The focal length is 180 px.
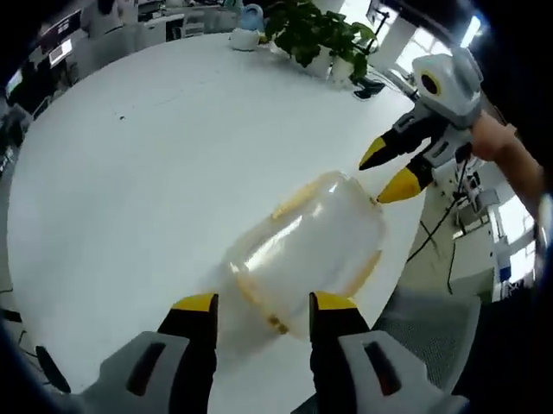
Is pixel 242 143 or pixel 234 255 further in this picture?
pixel 242 143

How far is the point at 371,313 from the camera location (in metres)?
0.22

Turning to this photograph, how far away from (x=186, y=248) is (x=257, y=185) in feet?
0.43

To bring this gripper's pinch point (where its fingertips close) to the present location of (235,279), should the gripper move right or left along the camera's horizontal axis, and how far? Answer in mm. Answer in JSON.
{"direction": "left", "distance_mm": 40}

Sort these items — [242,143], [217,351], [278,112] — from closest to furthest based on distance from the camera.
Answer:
[217,351], [242,143], [278,112]

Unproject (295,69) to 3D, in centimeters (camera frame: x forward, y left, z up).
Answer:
(49.5, -8.3, 48.1)

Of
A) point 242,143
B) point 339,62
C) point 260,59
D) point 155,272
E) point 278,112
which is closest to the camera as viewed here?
point 155,272

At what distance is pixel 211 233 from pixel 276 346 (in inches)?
6.40

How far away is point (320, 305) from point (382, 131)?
56.1 centimetres

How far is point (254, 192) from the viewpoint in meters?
0.26

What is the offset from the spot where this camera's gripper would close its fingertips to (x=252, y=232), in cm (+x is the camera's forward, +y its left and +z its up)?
(10.4, 2.1, 2.0)

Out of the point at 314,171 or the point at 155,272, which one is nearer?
the point at 155,272

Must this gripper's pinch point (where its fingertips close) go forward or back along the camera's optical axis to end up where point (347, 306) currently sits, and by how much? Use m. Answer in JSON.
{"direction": "back", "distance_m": 0.038}

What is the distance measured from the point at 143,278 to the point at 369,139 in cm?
54.0

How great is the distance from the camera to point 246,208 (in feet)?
0.79

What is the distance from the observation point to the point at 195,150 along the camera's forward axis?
26.0 cm

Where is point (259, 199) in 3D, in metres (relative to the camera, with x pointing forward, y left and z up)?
(0.252, 0.017, 0.012)

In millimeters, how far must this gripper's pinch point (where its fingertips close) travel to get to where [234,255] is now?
96

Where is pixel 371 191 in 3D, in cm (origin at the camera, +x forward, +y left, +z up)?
(32.0, -19.4, 3.2)

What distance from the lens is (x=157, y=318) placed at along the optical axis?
0.505 feet

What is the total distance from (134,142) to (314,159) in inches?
12.79

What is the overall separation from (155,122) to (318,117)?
34.8 cm

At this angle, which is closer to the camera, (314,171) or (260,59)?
(314,171)

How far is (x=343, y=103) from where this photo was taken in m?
0.46

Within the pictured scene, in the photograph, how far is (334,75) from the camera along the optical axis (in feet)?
1.56

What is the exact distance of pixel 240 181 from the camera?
0.842 ft

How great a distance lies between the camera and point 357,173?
0.33 metres
